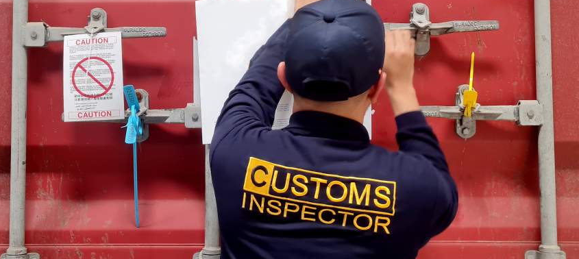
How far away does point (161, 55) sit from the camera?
1.49 m

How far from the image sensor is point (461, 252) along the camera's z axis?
4.93 feet

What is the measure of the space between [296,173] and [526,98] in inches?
33.5

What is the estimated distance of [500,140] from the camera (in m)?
1.53

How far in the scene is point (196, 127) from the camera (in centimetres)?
140

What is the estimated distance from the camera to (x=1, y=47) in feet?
4.91

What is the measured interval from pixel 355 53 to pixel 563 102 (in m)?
0.85

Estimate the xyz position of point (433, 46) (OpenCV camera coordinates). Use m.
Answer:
(0.40, -0.23, 1.52)

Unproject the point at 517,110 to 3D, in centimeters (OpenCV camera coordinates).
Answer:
(60, -5, 145)

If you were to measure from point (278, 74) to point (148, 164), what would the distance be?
582mm

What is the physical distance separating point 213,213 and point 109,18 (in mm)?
621

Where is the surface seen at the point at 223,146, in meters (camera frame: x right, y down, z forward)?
(-0.13, 0.03, 1.07)

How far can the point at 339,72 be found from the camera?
3.22 feet

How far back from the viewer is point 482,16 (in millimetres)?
1528

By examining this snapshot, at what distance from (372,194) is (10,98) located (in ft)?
3.60

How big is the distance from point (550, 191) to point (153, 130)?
1.07 metres

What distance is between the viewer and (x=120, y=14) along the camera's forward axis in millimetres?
1476

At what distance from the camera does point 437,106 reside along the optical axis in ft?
4.77

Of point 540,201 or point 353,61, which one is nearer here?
point 353,61

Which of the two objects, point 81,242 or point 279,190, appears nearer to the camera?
point 279,190
